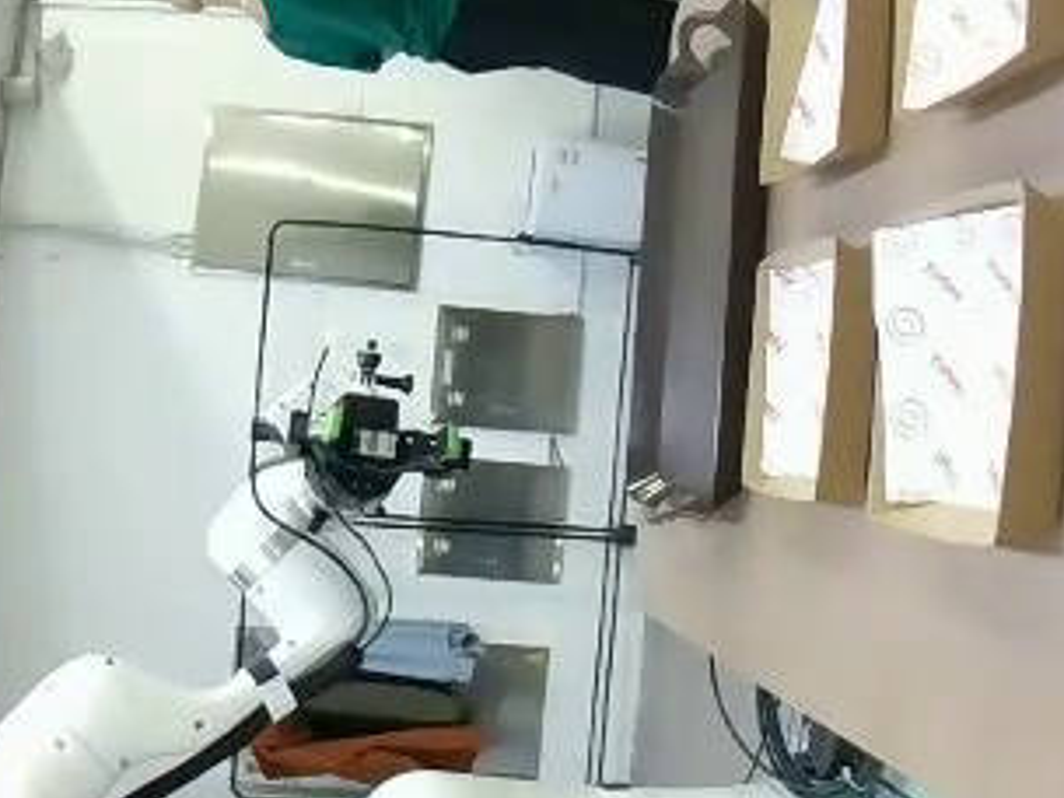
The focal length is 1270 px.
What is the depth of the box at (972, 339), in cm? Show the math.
Physical span ≈ 14.7 cm
Opposite edges: (967, 544), (977, 190)
Apparent span = √((977 - 967)² + (544 - 190)²) = 354 px
Distance from the camera = focal length · physical span / apparent span = 1270 · 14.7 / 354 = 52.7 cm
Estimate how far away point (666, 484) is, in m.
1.049
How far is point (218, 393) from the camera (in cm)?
414.5
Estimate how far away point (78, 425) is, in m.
4.062
